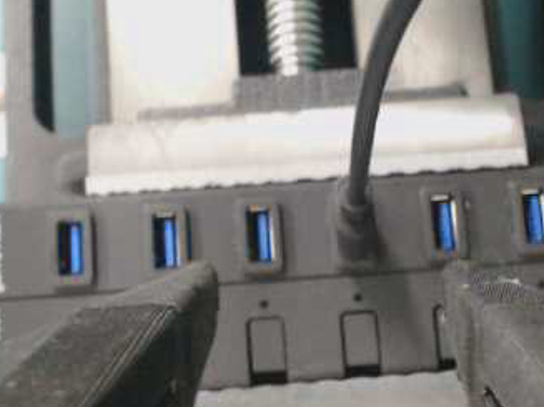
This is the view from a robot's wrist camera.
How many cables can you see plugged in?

There is one cable plugged in.

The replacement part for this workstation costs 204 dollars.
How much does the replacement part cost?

204 dollars

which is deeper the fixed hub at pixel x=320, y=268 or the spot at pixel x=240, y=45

The spot at pixel x=240, y=45

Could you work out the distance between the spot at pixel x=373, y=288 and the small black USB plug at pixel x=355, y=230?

~1.8 centimeters

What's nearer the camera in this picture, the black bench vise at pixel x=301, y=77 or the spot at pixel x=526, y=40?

The black bench vise at pixel x=301, y=77

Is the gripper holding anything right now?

No, nothing

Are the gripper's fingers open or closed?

The gripper is open.

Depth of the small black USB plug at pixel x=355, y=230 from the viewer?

~22.8 centimeters

